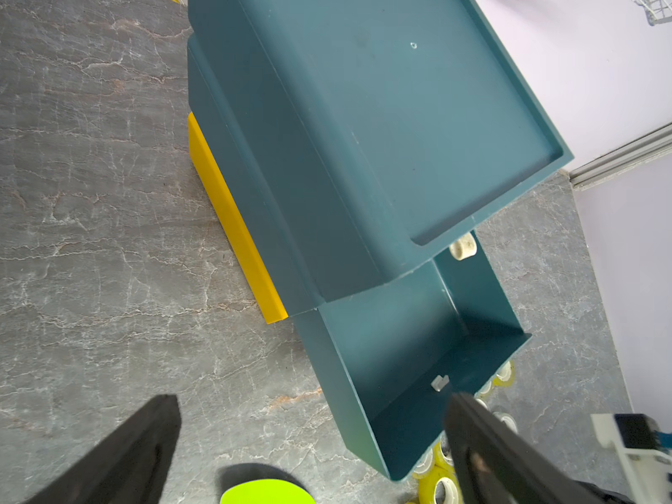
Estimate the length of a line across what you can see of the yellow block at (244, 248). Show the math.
True size ≈ 19.8 cm
Edge pixels: (188, 128), (278, 321)
Size in the image = √((278 − 188)² + (321 − 128)²) = 213 px
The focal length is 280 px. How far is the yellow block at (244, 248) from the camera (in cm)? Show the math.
Depth = focal length × true size ÷ size in the image = 280 × 19.8 ÷ 213 = 26.0 cm
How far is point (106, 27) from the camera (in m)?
0.34
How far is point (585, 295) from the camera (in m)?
0.55
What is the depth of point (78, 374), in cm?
24.1
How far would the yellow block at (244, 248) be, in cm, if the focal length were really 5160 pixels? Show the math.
Depth = focal length × true size ÷ size in the image = 5160 × 19.8 ÷ 213 = 479.7 cm
